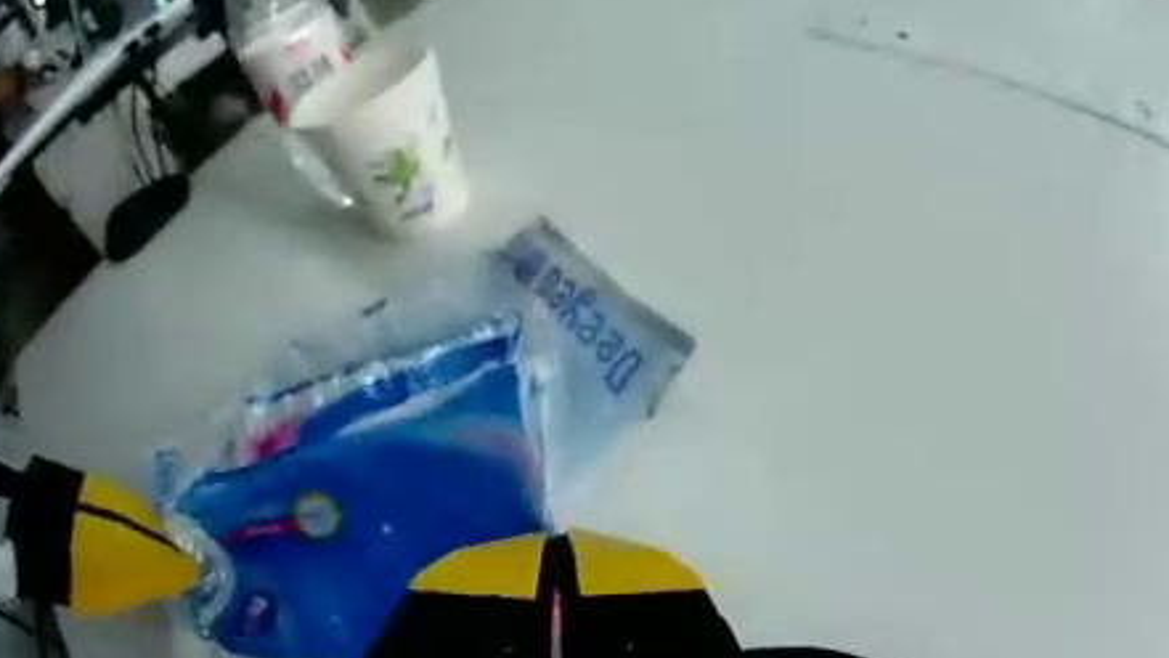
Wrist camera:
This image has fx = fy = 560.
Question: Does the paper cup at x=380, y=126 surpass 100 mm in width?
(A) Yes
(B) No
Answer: B

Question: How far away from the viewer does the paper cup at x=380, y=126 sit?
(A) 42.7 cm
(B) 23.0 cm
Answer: B

